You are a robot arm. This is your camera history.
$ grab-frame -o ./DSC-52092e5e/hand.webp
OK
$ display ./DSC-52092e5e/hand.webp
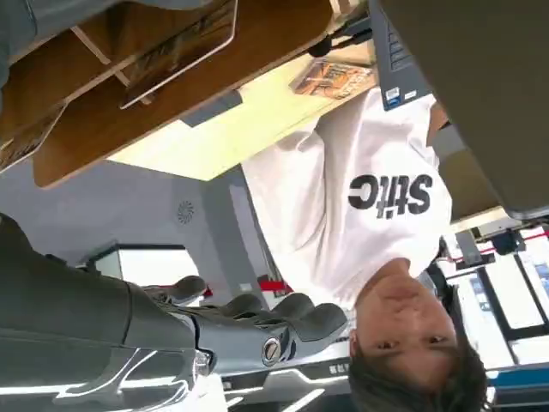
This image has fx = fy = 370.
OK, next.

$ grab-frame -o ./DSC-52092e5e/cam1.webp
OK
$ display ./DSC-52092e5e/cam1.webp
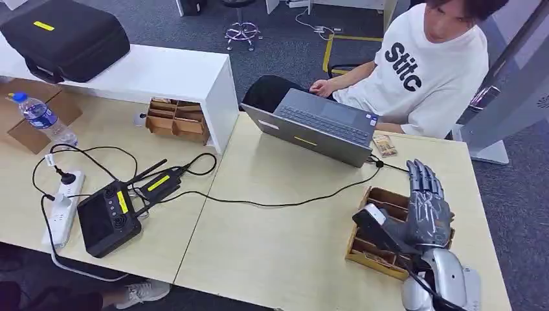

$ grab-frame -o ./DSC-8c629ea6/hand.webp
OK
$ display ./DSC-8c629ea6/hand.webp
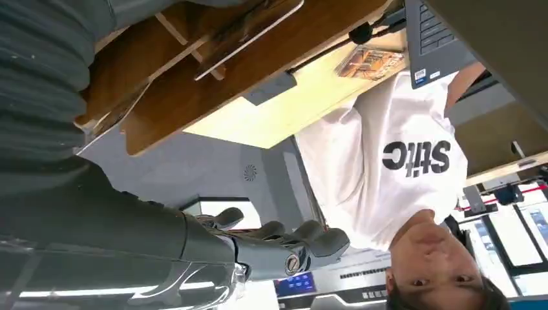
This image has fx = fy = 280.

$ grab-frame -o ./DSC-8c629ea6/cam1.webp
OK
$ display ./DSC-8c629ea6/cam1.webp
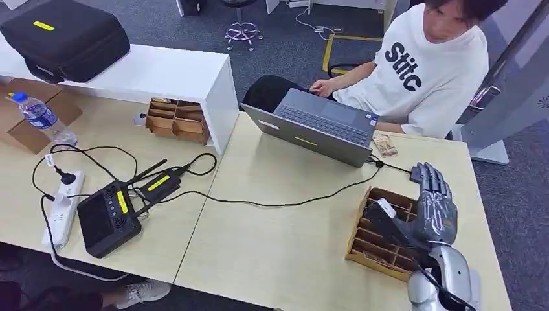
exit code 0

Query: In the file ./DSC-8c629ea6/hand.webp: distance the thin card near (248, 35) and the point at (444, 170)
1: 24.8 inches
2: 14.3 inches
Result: 1
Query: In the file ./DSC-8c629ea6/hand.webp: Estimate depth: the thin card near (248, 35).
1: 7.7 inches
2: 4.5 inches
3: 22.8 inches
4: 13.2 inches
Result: 2
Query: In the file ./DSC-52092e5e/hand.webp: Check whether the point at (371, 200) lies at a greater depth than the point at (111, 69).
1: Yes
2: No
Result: 1
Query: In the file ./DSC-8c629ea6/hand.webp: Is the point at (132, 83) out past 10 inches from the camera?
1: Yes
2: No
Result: 2
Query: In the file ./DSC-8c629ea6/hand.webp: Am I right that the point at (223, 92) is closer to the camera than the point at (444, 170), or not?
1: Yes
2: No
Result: 1
